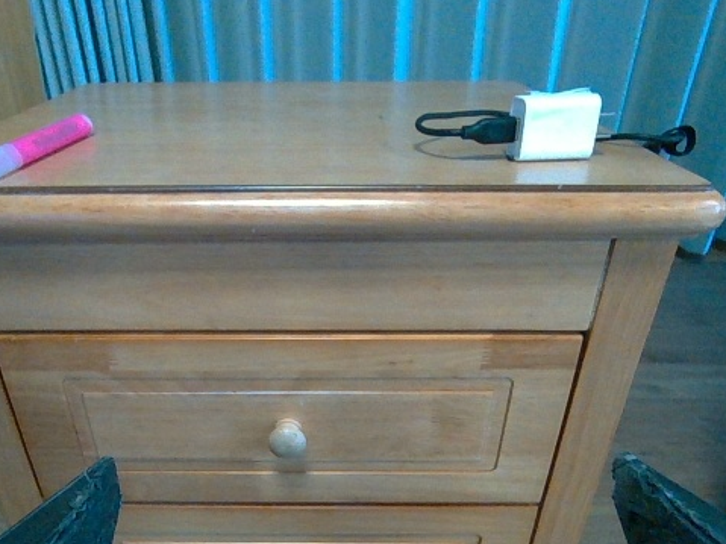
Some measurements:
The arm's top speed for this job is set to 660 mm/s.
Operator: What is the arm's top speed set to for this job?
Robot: 660 mm/s
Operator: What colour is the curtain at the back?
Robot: The curtain is blue.
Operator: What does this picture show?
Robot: It shows the front and top of a wooden drawer cabinet with a couple of small items resting on it.
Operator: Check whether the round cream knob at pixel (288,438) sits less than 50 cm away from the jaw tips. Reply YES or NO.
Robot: YES
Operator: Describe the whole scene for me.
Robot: A light wooden cabinet with a drawer stands in front of a hanging curtain. On its top are a marker-like stick on the left and a small boxy device with a dark cable on the right. Two dark gripper tips show at the lower corners of the view.
